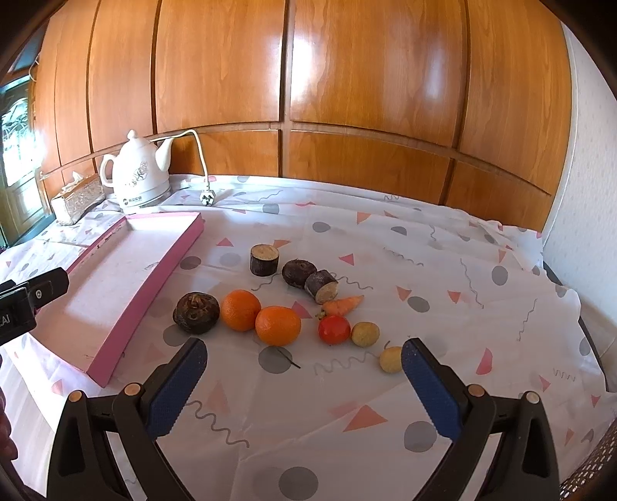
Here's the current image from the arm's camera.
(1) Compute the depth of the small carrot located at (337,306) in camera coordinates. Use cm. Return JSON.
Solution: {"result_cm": 23.6}
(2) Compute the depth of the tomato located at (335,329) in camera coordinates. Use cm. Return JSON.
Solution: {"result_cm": 21.1}
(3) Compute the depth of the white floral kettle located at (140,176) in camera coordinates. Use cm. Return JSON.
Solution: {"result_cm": 40.9}
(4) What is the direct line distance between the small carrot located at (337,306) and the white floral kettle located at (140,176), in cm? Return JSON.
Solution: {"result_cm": 49.9}
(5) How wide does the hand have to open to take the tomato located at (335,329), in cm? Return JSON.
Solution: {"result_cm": 3.0}
